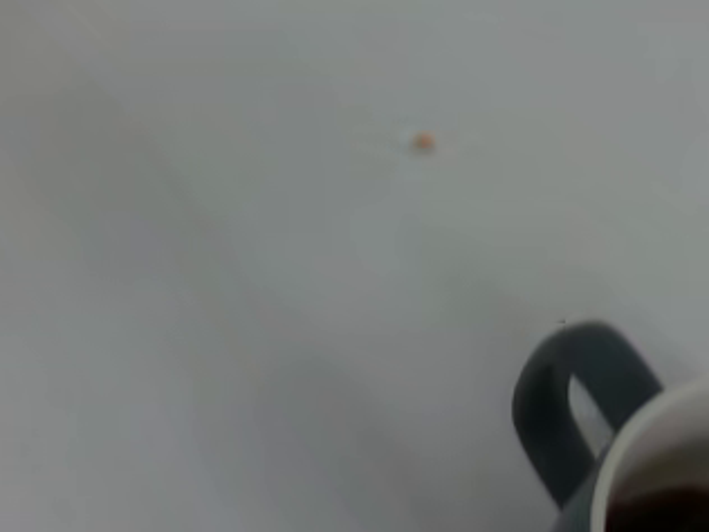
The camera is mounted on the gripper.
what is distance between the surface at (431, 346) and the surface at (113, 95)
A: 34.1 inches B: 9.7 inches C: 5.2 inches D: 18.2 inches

C

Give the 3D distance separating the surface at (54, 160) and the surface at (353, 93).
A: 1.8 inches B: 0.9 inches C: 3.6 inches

C

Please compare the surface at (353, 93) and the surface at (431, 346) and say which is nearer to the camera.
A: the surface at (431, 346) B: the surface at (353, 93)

A

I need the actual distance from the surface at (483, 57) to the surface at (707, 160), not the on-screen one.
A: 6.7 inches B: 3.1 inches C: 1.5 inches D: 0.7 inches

B

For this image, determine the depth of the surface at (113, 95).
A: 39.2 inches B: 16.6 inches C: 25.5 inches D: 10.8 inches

B

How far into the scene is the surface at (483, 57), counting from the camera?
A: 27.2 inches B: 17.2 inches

B

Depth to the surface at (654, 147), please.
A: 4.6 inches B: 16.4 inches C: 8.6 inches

B

